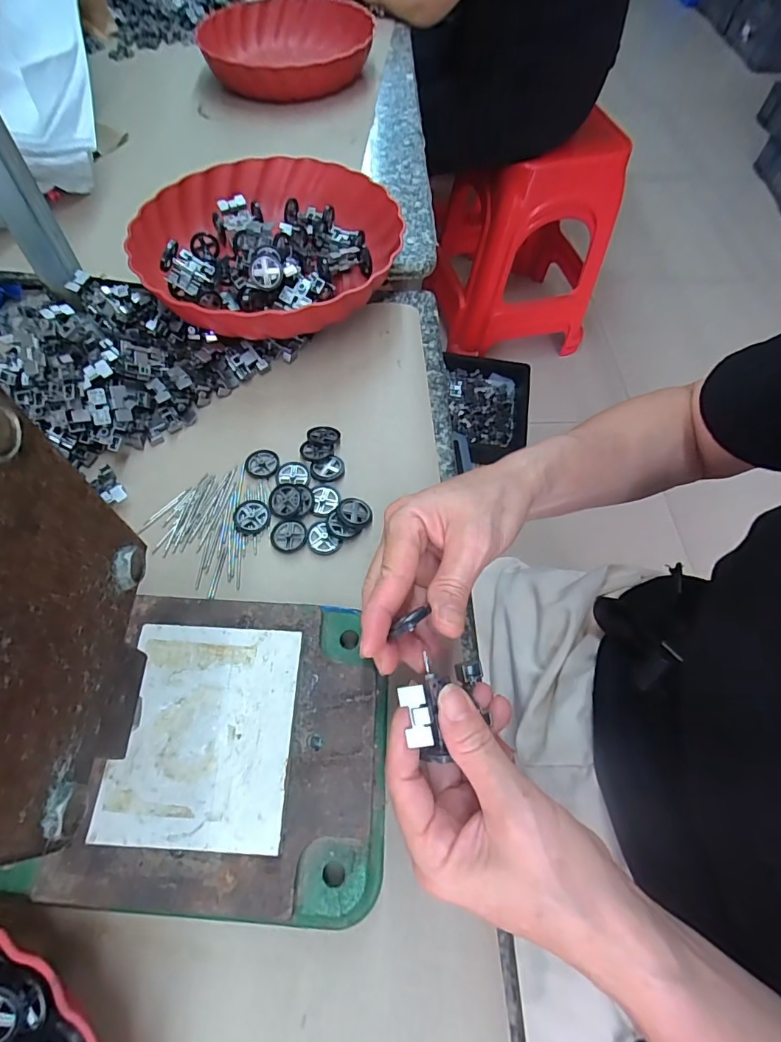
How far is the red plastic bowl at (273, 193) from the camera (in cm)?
45.3
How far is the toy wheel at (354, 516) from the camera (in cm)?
36.3
